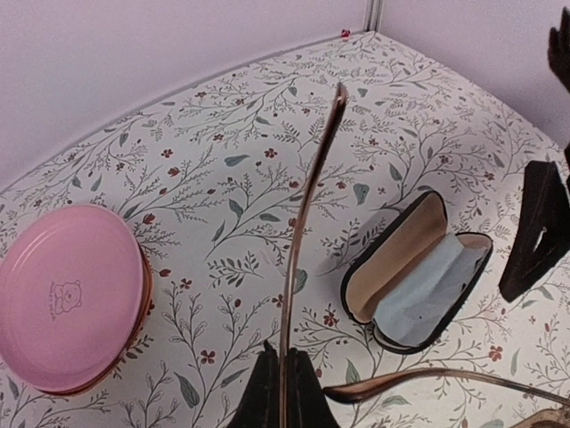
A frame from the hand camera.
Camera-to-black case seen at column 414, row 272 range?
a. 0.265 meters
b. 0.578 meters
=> a
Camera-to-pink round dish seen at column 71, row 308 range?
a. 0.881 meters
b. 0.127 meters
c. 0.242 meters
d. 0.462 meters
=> c
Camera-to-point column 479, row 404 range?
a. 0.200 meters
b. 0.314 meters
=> a
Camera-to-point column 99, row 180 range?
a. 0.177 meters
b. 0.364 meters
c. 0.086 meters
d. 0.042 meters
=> b
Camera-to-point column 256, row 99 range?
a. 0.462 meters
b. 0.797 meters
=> a
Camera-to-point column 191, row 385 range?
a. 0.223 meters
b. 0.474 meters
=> a
